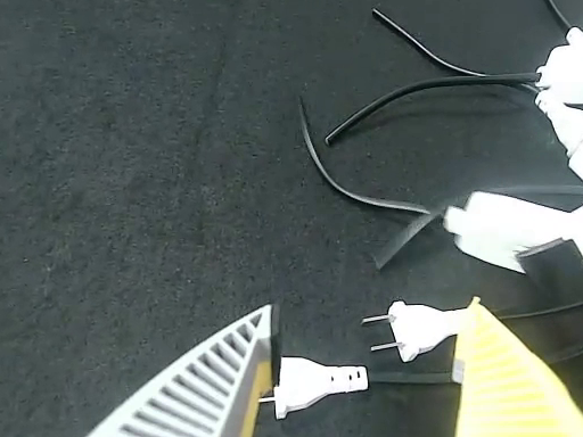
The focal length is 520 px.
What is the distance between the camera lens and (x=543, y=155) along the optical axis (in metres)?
0.27

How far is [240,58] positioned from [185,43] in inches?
1.41

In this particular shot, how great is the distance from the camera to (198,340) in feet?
0.72

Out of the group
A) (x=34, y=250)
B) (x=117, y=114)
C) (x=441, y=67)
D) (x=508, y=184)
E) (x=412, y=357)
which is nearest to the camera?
(x=412, y=357)

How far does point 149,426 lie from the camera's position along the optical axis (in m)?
0.09

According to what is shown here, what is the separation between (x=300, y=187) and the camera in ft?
0.86

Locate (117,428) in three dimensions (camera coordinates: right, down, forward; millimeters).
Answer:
(-29, 35, 87)

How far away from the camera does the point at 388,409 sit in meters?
0.21

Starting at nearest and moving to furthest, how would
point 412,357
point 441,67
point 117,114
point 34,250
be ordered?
1. point 412,357
2. point 34,250
3. point 117,114
4. point 441,67

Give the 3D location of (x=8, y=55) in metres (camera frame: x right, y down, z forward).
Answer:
(-0.164, -0.095, 0.306)

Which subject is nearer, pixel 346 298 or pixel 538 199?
pixel 346 298

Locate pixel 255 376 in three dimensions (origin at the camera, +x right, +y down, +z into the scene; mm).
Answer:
(-8, 34, 110)

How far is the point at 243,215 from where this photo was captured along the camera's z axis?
252 millimetres

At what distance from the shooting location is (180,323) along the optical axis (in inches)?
8.80

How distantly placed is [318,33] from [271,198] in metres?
0.12

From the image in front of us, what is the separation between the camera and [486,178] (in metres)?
0.27

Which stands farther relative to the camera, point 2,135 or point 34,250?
point 2,135

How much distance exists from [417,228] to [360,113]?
0.243ft

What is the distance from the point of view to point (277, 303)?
0.750 ft

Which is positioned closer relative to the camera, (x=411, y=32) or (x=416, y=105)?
(x=416, y=105)

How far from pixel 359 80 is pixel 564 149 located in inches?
4.64

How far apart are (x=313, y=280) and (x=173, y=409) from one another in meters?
0.15

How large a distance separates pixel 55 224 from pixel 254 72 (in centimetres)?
13.7
